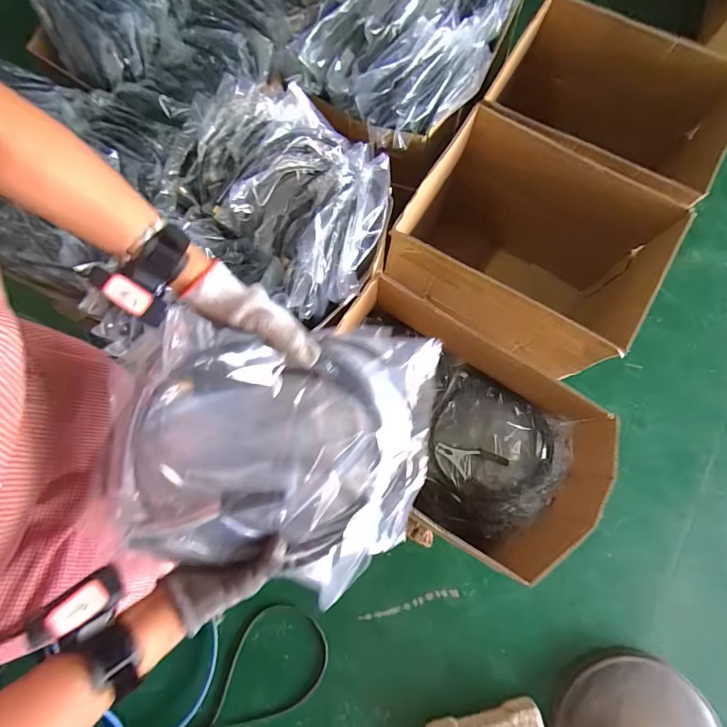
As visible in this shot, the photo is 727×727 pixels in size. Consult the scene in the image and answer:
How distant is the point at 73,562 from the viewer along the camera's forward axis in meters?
0.44

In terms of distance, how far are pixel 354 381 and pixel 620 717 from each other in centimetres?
117.3

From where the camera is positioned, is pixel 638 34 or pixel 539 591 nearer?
pixel 638 34

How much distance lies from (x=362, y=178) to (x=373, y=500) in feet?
1.64

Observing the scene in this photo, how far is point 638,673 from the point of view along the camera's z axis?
98.5 cm

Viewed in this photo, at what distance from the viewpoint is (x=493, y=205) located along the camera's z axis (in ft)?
3.33

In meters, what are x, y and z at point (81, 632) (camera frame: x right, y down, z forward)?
(-0.232, 0.221, 0.324)

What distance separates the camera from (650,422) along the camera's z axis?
3.739 ft

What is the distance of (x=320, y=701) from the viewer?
1004mm

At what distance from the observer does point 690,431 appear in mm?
1146

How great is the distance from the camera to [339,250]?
0.65m

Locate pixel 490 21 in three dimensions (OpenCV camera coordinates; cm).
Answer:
(24.5, -66.0, 75.9)

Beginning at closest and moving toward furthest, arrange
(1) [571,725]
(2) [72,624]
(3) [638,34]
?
(2) [72,624], (3) [638,34], (1) [571,725]

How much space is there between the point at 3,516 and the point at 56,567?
81 mm

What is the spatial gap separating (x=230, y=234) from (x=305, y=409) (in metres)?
0.44

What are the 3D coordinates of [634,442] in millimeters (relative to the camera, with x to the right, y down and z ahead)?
(777, 226, 1128)

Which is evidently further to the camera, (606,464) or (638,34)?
(638,34)

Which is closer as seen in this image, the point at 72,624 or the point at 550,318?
the point at 72,624

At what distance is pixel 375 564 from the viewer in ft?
3.53

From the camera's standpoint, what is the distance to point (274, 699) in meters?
1.00

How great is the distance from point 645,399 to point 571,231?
57.8 cm

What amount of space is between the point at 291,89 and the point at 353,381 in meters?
0.55

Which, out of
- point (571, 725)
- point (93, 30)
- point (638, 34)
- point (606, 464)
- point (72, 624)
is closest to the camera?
point (72, 624)
